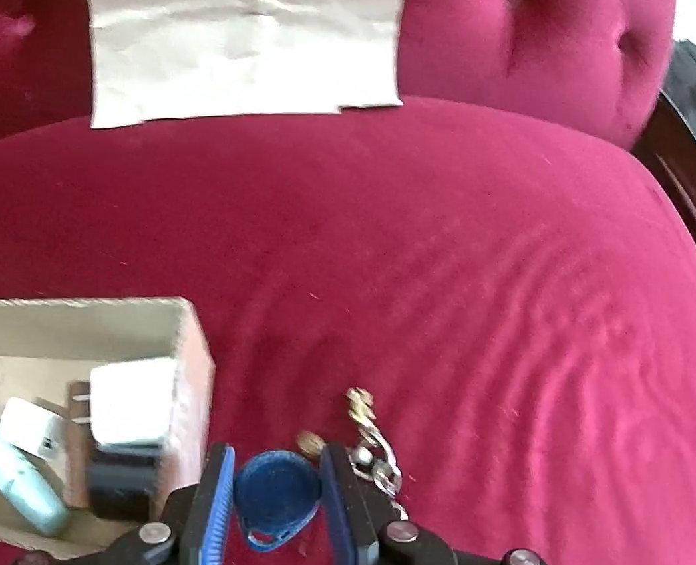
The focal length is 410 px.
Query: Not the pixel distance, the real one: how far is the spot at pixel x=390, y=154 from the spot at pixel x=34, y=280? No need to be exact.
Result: 30 centimeters
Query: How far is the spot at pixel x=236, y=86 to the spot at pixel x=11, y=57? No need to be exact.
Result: 28 centimeters
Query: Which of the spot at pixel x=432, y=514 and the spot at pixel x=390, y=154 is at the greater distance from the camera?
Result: The spot at pixel x=390, y=154
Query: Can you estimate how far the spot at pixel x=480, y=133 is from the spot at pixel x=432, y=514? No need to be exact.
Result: 35 centimeters
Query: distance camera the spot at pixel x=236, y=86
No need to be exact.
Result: 36 centimeters
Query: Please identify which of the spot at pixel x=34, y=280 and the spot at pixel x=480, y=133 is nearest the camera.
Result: The spot at pixel x=34, y=280
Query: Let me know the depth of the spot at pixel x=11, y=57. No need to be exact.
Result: 29 centimeters
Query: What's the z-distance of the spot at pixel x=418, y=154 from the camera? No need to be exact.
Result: 35 centimeters
